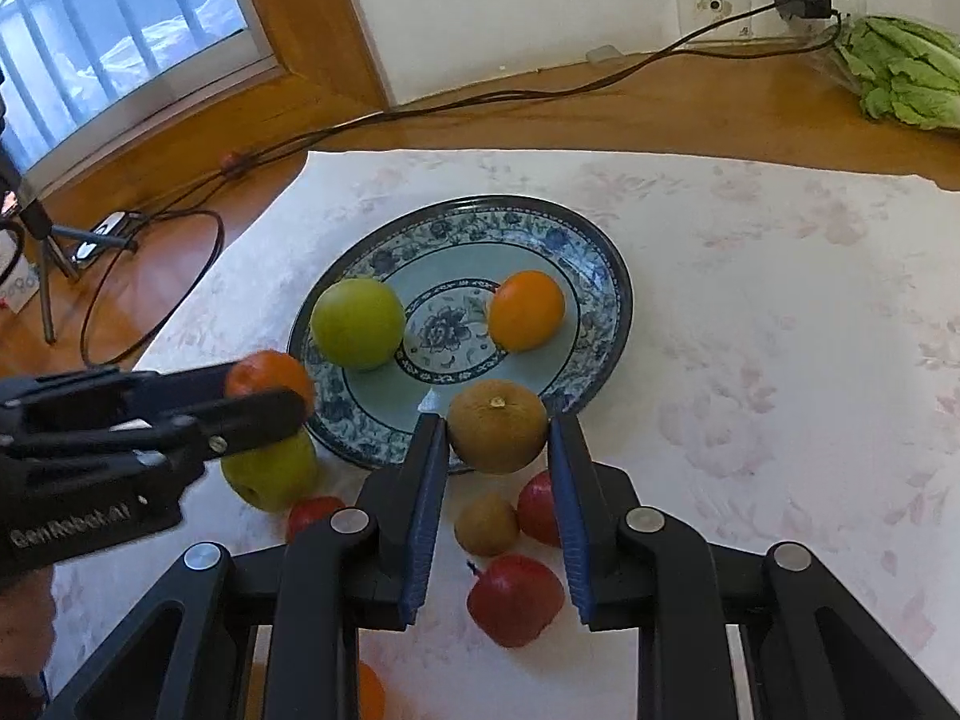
Determine the physical width of the dull brown round fruit located at x=497, y=422.
A: 2.4 centimetres
B: 1.2 centimetres
A
From where the camera stands, is the white floral cloth or the red apple located at x=515, y=599 closer?
A: the white floral cloth
B: the red apple
B
Can you tell how far the dull brown round fruit located at x=497, y=422 is from the camera?
A: 40.9 centimetres
B: 11.4 centimetres
C: 21.6 centimetres
B
